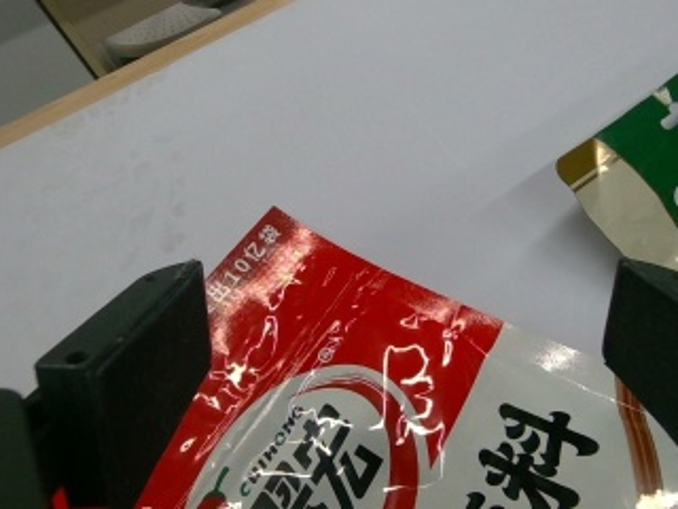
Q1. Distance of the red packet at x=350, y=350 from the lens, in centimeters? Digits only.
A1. 15.9

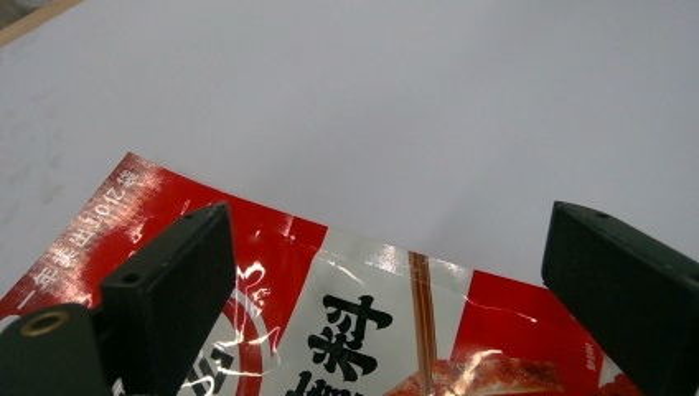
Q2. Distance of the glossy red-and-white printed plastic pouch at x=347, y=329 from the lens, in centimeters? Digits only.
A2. 12.1

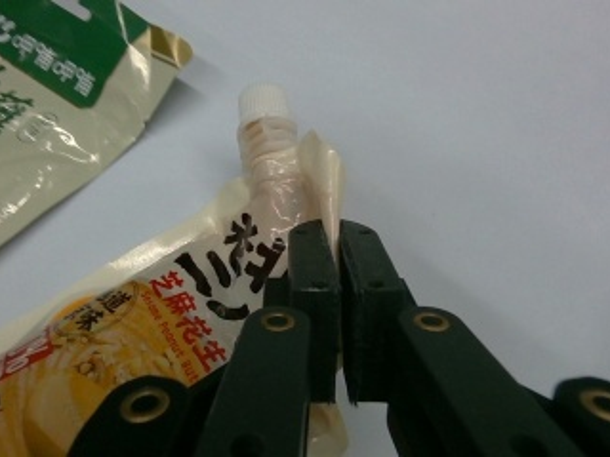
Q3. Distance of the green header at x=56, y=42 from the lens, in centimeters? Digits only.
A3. 17.9

